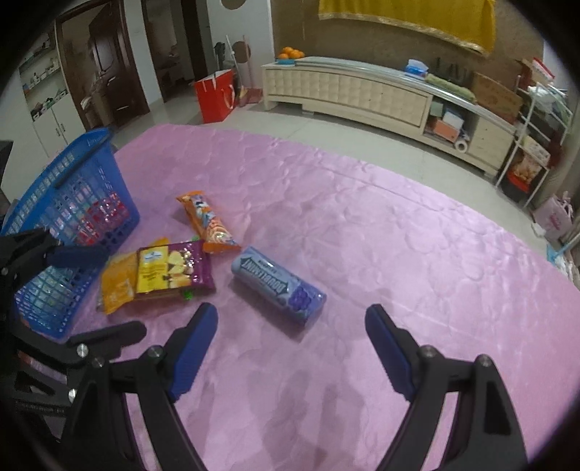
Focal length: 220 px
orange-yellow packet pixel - (116, 286)
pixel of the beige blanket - no beige blanket visible
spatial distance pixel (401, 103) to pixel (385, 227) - 124.0 centimeters
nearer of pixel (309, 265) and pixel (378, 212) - pixel (309, 265)
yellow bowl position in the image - no yellow bowl in this image
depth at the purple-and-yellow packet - 17.5 centimeters
